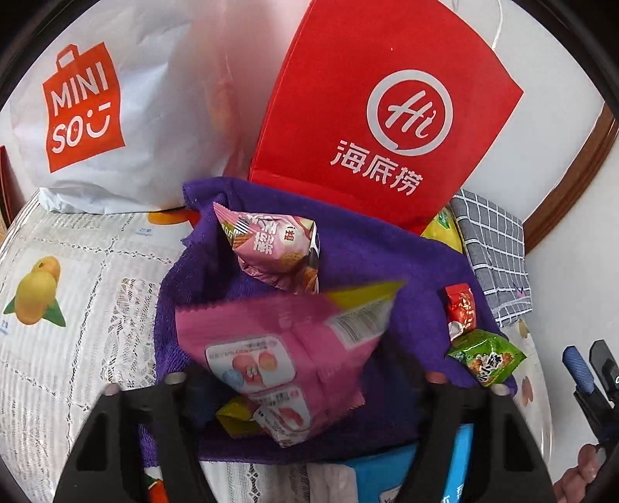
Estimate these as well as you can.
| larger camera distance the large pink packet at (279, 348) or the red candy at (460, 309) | The red candy |
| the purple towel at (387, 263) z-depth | 25.5 cm |
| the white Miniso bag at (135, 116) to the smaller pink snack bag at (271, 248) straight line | 13.3 cm |
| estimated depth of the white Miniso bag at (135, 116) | 10.2 cm |
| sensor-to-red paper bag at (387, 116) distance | 16.0 cm |
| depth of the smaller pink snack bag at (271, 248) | 13.6 cm |
